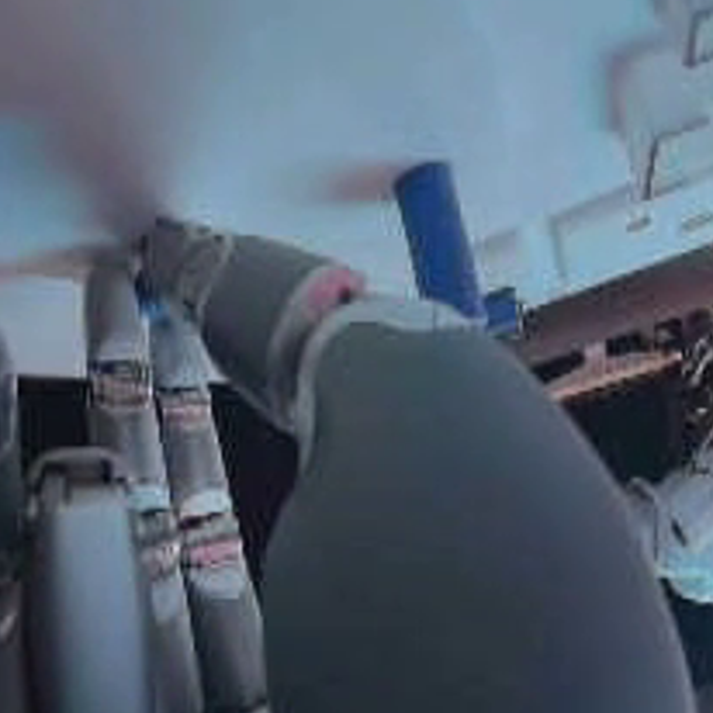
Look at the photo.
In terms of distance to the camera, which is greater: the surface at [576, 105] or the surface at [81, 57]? surface at [576, 105]
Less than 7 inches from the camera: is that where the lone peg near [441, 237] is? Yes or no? yes
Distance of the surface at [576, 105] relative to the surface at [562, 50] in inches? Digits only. 1.0
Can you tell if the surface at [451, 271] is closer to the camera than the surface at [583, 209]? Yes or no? yes
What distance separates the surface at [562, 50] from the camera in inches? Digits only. 4.2
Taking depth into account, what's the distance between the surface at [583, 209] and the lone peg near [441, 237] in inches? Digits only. 4.5
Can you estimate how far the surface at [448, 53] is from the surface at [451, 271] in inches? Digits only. 1.6
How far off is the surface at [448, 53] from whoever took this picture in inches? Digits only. 3.9
